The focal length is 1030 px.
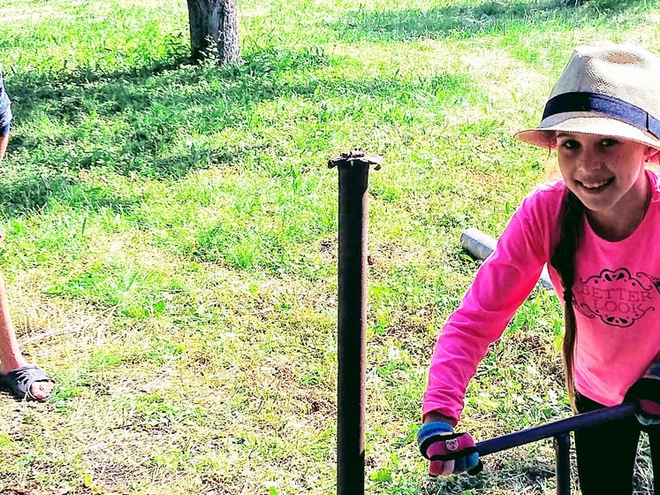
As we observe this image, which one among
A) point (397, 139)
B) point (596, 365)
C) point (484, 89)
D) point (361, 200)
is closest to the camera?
point (361, 200)

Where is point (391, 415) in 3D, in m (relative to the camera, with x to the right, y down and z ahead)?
(0.24, 0.64, 3.94)

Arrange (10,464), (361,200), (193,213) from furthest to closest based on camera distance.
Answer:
(193,213), (10,464), (361,200)

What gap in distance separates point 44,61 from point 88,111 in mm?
2196

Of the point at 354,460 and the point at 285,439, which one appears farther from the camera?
the point at 285,439

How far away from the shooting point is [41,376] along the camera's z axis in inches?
166

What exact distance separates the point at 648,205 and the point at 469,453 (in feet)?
2.27

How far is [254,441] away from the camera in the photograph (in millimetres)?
3820

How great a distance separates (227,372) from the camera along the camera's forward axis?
433 cm

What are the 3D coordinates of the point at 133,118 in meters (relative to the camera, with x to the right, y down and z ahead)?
(-1.48, -0.98, 7.96)

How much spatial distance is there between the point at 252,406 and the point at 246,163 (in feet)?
9.89

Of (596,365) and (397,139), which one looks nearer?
(596,365)

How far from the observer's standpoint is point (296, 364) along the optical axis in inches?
172

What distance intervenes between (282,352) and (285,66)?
5400mm

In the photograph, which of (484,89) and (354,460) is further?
(484,89)

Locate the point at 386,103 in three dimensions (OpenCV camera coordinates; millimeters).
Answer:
(443, -1112, 8017)

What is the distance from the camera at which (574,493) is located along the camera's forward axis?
11.2 feet

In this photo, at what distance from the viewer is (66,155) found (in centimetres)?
726

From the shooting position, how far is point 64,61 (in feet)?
33.5

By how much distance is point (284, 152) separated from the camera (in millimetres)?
6976

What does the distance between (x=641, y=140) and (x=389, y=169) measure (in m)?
4.61

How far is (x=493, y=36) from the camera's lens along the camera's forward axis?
1124 cm

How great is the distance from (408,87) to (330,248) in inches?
135
